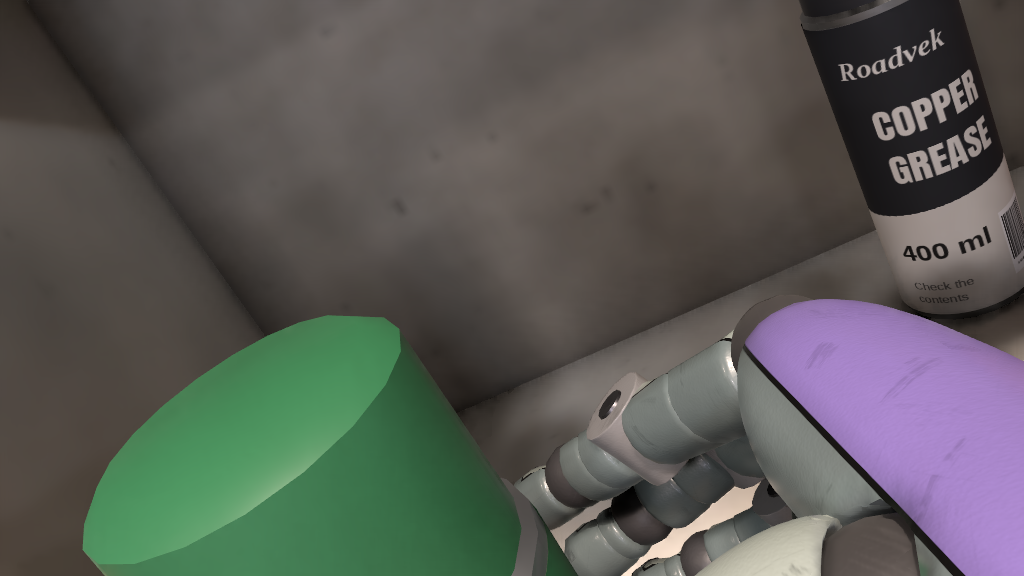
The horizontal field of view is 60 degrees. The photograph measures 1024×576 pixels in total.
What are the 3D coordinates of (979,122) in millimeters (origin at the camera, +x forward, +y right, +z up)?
(386, 204, 72)

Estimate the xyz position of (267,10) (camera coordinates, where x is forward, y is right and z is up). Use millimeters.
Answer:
(486, -134, 152)

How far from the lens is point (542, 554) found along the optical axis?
5.72 inches

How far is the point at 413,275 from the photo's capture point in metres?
0.552

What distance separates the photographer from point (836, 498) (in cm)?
8.8

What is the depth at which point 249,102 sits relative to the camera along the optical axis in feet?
1.666

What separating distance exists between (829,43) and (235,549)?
34.8 cm

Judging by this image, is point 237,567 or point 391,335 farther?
point 391,335

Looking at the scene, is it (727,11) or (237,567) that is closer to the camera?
(237,567)

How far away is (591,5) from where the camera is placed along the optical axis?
1.584 feet

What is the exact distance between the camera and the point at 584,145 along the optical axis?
51.6cm

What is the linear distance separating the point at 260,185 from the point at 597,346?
0.232 metres

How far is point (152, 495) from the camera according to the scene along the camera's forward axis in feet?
0.396

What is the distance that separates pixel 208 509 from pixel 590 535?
0.100m

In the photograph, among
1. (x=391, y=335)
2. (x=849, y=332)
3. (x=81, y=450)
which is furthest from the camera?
(x=81, y=450)

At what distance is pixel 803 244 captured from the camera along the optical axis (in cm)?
54.0

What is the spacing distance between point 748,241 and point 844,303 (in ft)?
1.433

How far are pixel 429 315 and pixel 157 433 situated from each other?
1.387 feet

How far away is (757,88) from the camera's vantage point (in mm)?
501

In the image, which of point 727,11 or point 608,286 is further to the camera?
point 608,286

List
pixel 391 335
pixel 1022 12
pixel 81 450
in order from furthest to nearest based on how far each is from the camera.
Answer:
pixel 1022 12 > pixel 81 450 > pixel 391 335

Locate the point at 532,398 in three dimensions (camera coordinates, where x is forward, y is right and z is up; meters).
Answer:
(0.560, 0.013, -0.070)

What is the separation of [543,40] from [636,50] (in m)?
0.052
